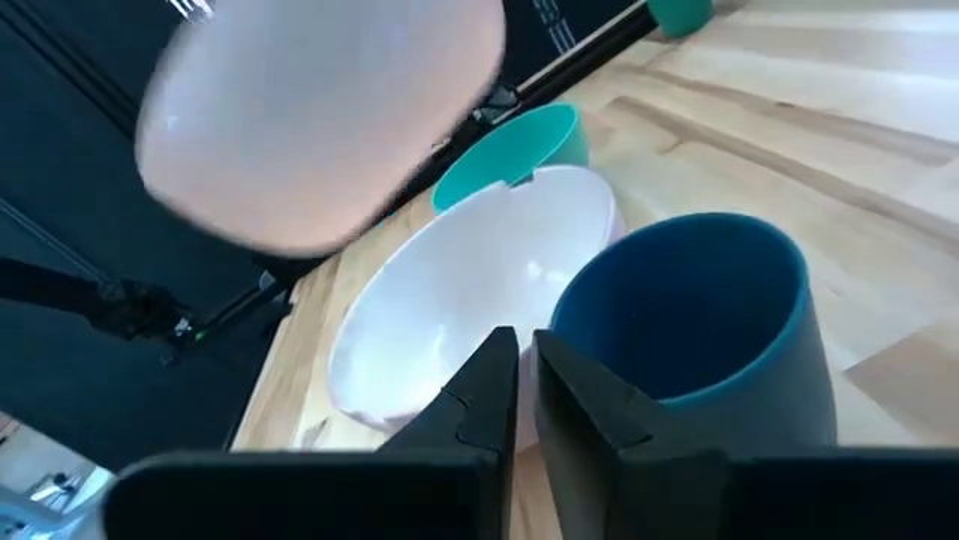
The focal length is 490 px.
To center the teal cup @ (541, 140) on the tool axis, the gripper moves 4.8 centimeters to the right and 0.8 centimeters up.
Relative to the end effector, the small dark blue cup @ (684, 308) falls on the right.
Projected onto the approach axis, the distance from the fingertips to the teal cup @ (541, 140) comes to 39.2 centimeters.
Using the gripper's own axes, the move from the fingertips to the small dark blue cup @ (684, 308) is 7.1 centimeters to the right, 2.7 centimeters down and 8.2 centimeters forward.
